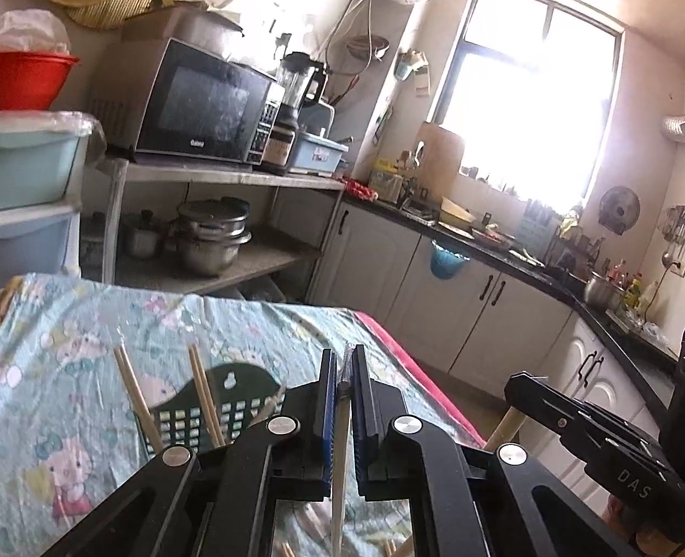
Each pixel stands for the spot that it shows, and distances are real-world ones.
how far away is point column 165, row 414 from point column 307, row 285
The distance of point column 307, row 285 from point column 165, row 414 is about 1.49 meters.
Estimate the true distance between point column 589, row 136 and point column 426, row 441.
distance from point column 589, row 136 to point column 426, row 441 is roughly 2.36 meters
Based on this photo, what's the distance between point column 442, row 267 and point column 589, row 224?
The actual distance between point column 442, row 267 and point column 589, row 224 is close to 1.10 meters.
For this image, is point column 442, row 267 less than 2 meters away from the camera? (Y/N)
Y
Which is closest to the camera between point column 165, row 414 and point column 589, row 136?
Measured from the camera, the closer of point column 165, row 414 and point column 589, row 136 is point column 165, row 414.
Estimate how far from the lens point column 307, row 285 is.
The depth of point column 307, row 285 is 1.73 meters.
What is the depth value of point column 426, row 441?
Seen from the camera, point column 426, row 441 lies at a depth of 0.07 meters.
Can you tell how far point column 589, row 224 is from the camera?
The depth of point column 589, row 224 is 1.61 meters.
